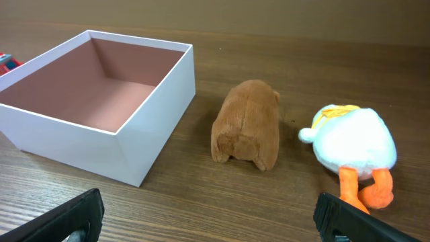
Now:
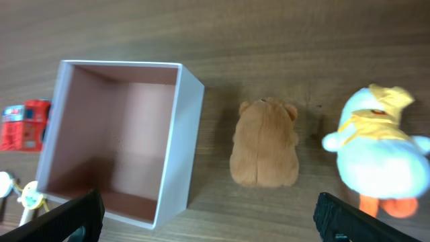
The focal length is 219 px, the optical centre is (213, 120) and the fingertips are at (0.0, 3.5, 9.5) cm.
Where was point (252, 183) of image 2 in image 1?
[236, 128]
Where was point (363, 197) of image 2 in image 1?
[342, 173]
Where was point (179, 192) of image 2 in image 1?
[144, 150]
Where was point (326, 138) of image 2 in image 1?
[302, 130]
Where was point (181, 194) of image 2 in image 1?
[145, 155]
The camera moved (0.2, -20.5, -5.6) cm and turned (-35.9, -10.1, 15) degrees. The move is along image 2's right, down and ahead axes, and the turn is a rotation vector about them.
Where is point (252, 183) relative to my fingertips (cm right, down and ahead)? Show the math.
Match in image 1: (236, 128)
Lens distortion: small
With the camera's turn undone = (236, 128) rotated by (35.9, 10.1, -15) degrees = (267, -43)
Parallax in y = -43 − 183 = -226 px
Pixels from centre = -43 − 120 = -163 px
Depth = (focal length × move down − pixels from centre × move ahead) / parallax = (219 × (-20.5) − (-163) × (-5.6)) / (-226) = (-4489.5 − 912.8) / (-226) = -5402.3 / (-226) = 23.9 cm
Right of the camera = (x − centre x) × depth / focal length = (252 − 213) × 23.9 / 219 = 4.3 cm
Down from the camera = (y − centre y) × depth / focal length = (183 − 120) × 23.9 / 219 = 6.9 cm
Offset = (right, down, depth) − fingertips = (4.3, 6.9, 23.9) − (0.0, 3.5, 9.5) = (4.3, 3.4, 14.4) cm
Between the fingers? no
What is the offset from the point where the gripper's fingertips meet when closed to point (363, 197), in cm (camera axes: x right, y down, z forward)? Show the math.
Match in image 1: (342, 173)
Lens distortion: small
With the camera's turn undone = (342, 173) rotated by (35.9, 10.1, -15) degrees = (412, -25)
Parallax in y = -25 − 197 = -222 px
Pixels from centre = -25 − 120 = -145 px
Depth = (focal length × move down − pixels from centre × move ahead) / parallax = (219 × (-20.5) − (-145) × (-5.6)) / (-222) = (-4489.5 − 812) / (-222) = -5301.5 / (-222) = 23.9 cm
Right of the camera ≈ 16.6 cm
Down from the camera ≈ 8.6 cm
Offset = (right, down, depth) − fingertips = (16.6, 8.6, 23.9) − (0.0, 3.5, 9.5) = (16.6, 5.1, 14.4) cm
Between the fingers? no
